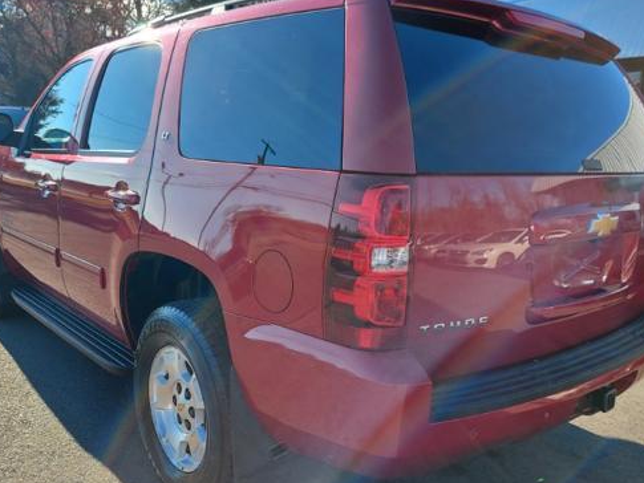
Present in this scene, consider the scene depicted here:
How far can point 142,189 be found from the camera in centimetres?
291

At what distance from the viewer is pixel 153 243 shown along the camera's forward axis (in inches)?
110

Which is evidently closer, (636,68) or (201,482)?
(201,482)

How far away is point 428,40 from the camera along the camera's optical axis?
2.21 meters

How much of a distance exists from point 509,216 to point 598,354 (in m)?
0.83

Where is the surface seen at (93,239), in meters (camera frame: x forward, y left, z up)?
(3.36, 1.20, 0.01)

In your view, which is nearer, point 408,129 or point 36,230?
point 408,129

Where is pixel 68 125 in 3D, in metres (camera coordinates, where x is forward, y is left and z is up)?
(3.94, 1.55, 0.71)

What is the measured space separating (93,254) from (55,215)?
62 cm

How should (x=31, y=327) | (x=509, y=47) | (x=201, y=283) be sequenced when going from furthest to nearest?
(x=31, y=327), (x=201, y=283), (x=509, y=47)

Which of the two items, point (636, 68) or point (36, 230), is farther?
point (636, 68)

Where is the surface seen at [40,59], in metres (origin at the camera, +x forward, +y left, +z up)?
(25.60, 11.12, 7.21)

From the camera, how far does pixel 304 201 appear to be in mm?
2093

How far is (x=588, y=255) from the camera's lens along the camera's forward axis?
2485mm

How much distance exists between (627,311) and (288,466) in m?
1.78

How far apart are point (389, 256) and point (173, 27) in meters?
1.87

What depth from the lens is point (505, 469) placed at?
3073 millimetres

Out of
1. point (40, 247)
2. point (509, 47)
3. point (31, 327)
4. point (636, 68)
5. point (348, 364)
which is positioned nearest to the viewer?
point (348, 364)

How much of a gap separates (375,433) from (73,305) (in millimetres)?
2612

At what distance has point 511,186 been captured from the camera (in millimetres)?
2187

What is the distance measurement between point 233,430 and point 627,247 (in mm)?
1831

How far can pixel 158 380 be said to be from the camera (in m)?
2.91

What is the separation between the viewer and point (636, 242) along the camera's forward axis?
8.99ft
